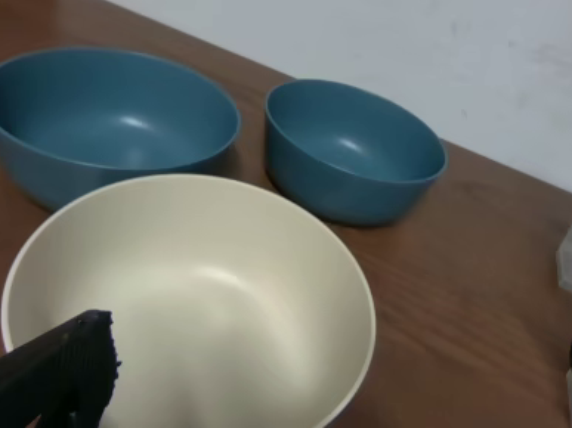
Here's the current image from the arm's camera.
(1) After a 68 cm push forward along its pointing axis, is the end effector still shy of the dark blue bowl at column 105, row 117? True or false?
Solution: false
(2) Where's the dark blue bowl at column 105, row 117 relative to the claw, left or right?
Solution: left
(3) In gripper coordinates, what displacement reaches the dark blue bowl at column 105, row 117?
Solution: left 19.3 cm; down 7.0 cm; forward 30.7 cm
